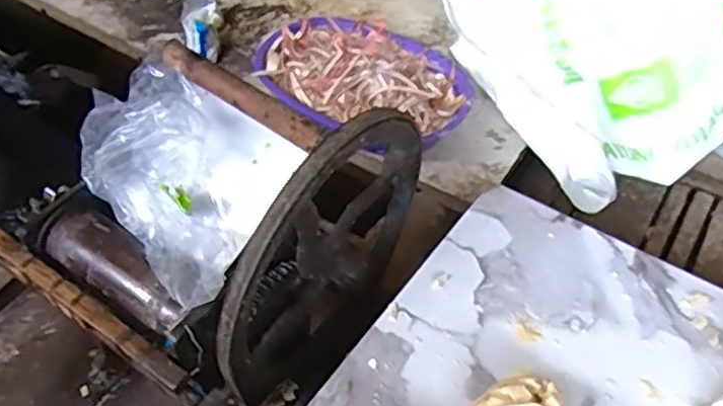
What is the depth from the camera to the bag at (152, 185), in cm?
54.8
